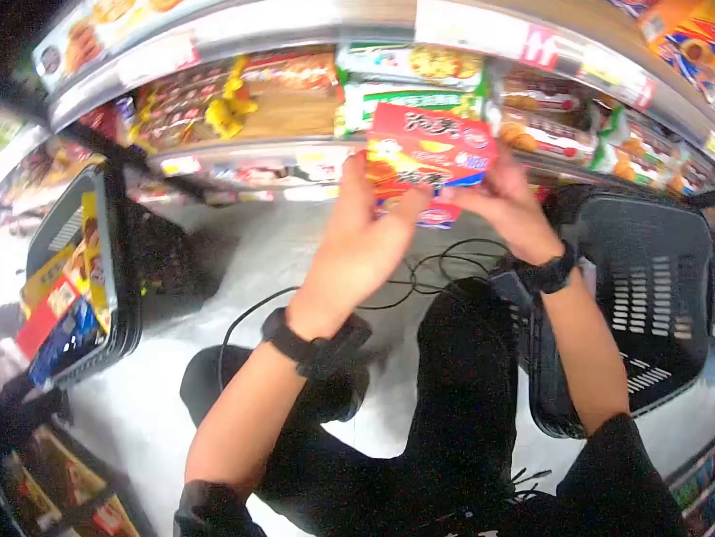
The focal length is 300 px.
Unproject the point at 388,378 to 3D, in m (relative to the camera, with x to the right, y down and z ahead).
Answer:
(0.079, 0.292, 0.747)

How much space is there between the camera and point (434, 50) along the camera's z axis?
28.1 cm

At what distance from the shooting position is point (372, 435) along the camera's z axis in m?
0.755

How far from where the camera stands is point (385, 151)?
25.4 centimetres

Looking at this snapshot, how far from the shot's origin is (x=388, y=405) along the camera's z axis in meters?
0.747

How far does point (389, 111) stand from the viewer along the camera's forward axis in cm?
24.2

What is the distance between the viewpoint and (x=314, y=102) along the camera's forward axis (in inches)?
16.34

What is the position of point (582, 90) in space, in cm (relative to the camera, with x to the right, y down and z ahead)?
(37.9, -31.3, 32.9)

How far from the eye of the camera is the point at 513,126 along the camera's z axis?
0.347 metres

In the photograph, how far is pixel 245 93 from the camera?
405 mm

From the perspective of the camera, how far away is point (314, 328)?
8.18 inches

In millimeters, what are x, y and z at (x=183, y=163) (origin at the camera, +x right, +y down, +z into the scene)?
(-329, -193, 459)
